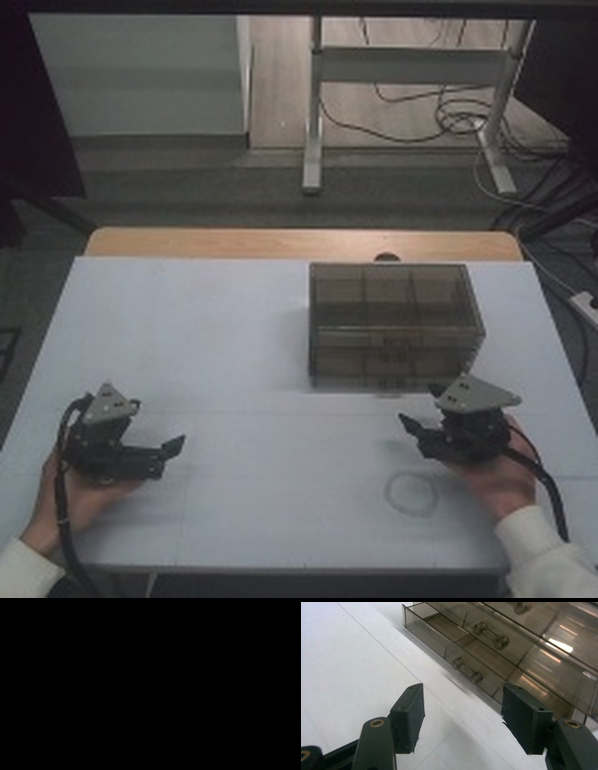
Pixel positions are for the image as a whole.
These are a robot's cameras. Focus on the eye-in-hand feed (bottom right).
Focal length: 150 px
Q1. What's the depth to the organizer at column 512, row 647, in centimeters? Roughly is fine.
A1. 14 centimeters, roughly.

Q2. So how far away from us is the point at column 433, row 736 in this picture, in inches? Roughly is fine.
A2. The point at column 433, row 736 sits about 5 inches away.

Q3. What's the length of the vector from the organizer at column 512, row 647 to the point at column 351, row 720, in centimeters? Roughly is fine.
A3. Roughly 15 centimeters in a straight line.

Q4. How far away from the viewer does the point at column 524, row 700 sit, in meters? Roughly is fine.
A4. 0.08 meters from the camera.

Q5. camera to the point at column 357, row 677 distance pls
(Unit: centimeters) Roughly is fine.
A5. Around 15 centimeters.

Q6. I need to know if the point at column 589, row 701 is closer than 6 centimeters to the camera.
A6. No.

